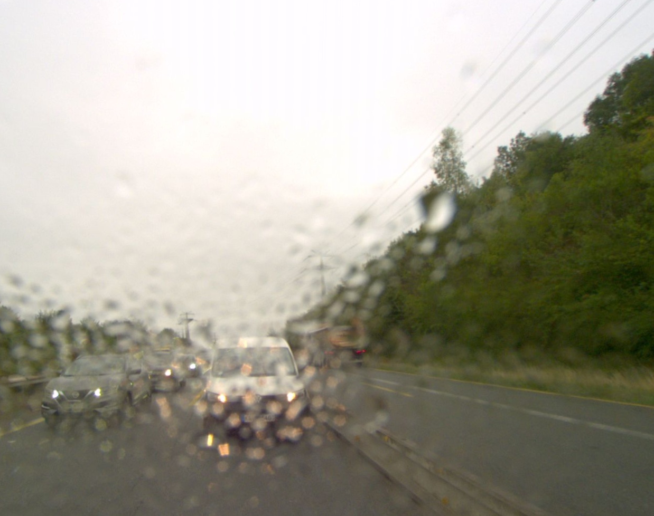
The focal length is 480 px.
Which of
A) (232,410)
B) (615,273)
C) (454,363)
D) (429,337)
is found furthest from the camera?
(429,337)

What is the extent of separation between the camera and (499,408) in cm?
1239

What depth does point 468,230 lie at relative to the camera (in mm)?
43940

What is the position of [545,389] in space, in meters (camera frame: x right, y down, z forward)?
(6.49, 4.13, 15.72)

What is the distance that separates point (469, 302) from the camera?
30233 millimetres

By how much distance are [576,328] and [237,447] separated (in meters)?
14.3

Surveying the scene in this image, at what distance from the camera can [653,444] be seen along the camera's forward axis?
7.90 metres

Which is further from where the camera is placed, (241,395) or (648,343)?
(648,343)

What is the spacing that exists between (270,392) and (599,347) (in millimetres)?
13823

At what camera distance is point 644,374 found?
53.5 feet

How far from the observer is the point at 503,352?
24.2 meters

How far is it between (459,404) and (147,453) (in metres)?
8.77

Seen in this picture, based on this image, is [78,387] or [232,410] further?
[78,387]

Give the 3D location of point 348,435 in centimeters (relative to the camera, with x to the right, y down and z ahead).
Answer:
(31, 280, 743)

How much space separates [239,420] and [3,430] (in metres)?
6.57

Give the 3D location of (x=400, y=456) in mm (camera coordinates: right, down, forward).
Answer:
(756, 2107, 5041)

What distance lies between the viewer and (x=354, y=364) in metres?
34.6

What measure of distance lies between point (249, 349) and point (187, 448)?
2275 mm

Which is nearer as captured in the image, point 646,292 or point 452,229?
point 646,292

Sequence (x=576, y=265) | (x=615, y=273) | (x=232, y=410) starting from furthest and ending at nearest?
(x=576, y=265), (x=615, y=273), (x=232, y=410)

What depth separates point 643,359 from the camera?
56.1 ft

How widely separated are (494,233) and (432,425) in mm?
23250

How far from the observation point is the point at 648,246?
17311 mm
